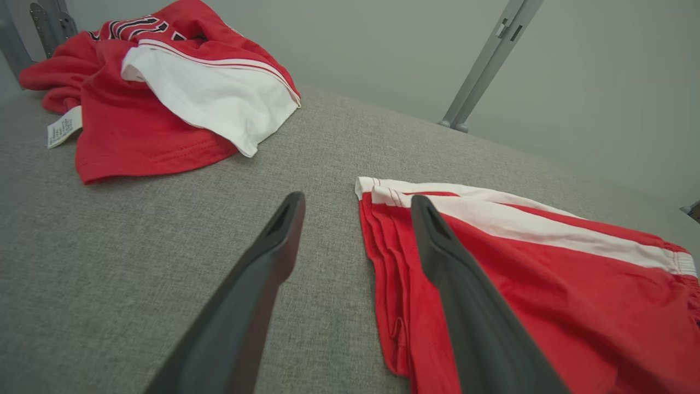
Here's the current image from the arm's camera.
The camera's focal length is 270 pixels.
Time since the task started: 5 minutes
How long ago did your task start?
The task started 5 minutes ago.
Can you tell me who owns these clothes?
No, I can't tell who owns them from this picture.
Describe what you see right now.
I see two red and white pieces of clothing lying on a grey fabric-like surface, with the dark fingers of my gripper in front and a pale wall behind.
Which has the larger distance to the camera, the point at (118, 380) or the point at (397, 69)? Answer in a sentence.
The point at (397, 69), it's more distant.
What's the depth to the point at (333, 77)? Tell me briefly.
Estimated at 57.2 cm.
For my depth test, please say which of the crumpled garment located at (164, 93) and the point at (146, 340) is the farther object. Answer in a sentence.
The crumpled garment located at (164, 93) is further.
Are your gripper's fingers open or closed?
My gripper's fingers are open, with a gap between them.
